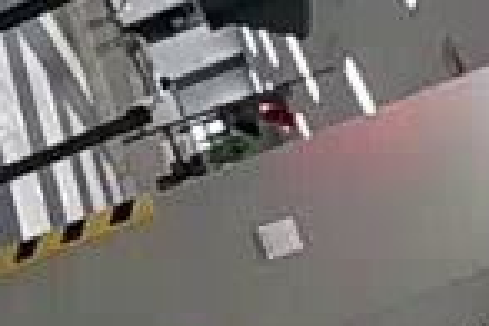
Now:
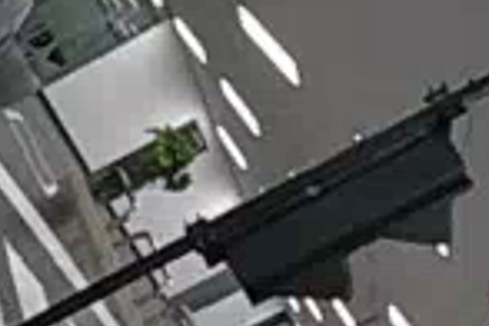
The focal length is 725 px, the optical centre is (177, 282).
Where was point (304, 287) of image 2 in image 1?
[262, 19]
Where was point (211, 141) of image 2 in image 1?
out of view
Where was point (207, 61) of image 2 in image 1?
out of view
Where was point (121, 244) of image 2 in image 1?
out of view
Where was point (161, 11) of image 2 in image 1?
out of view
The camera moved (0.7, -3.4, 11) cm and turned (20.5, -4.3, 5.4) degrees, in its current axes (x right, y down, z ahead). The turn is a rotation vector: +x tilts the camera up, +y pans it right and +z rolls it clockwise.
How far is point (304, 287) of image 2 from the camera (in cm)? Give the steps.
Same point in image 1: (262, 19)
Lens distortion: small
With the camera's turn undone = (262, 19) rotated by (-20.5, 4.3, -5.4) degrees = (299, 279)
Shift in y = 279 - 287 = -8 px, too small to triangulate
Estimated depth ≈ 210.5 cm
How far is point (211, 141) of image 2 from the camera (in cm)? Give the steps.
Same point in image 1: out of view, so can't triangulate
Estimated depth ≈ 836.0 cm
